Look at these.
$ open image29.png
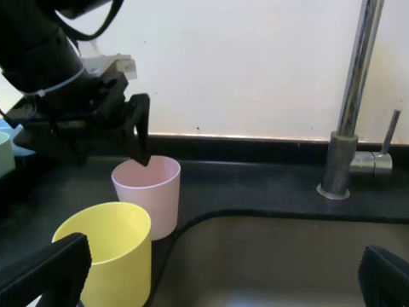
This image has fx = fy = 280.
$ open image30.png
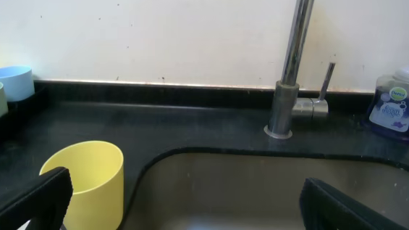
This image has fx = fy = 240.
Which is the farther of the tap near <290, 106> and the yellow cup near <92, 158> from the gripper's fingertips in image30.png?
tap

